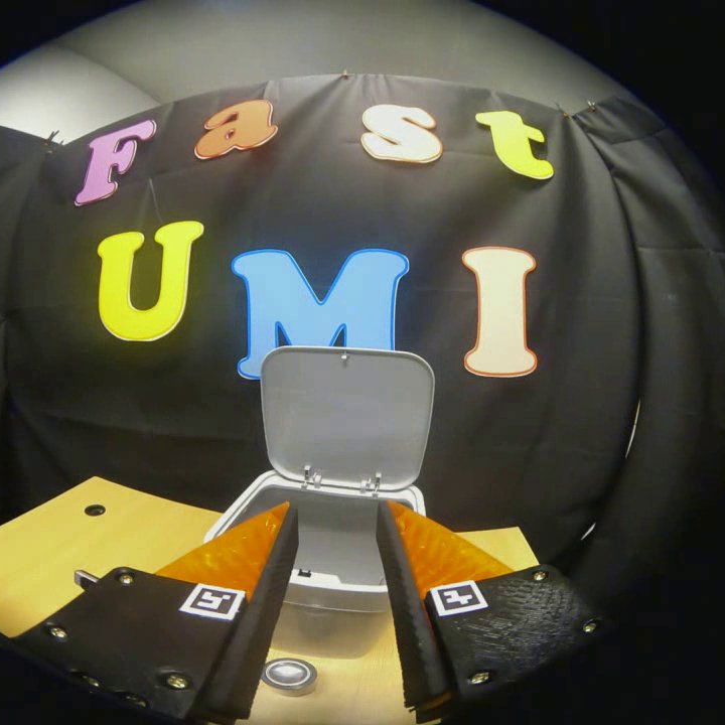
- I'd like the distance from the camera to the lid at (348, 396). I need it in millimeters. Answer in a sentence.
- Looking through the camera, the lid at (348, 396) is about 356 millimeters away.
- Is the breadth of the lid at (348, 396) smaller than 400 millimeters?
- Yes
